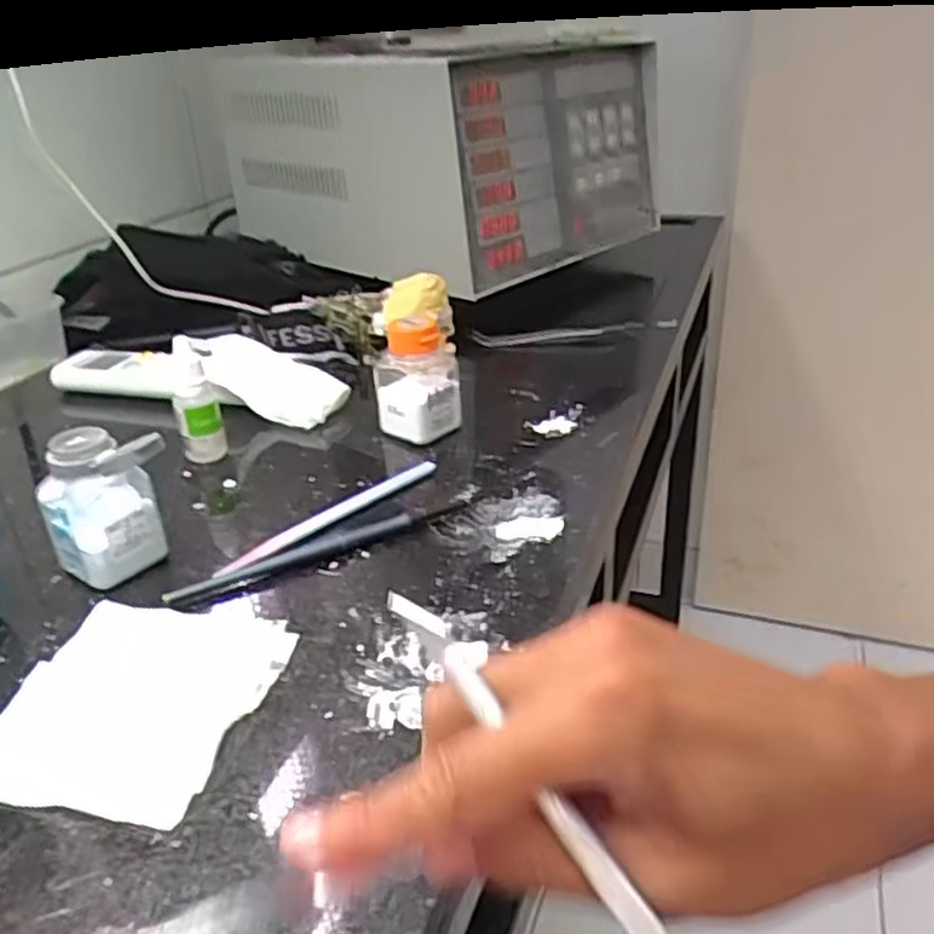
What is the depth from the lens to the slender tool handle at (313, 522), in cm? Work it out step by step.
Opposite edges: (213, 575), (435, 464)
Actual span parallel to the image plane ~ 13.3 cm
Apparent span = sqrt((435 - 213)**2 + (575 - 464)**2) = 248 px
Focal length ~ 810 px
Distance from the camera = focal length * actual span / apparent span = 810 * 13.3 / 248 = 43.4 cm
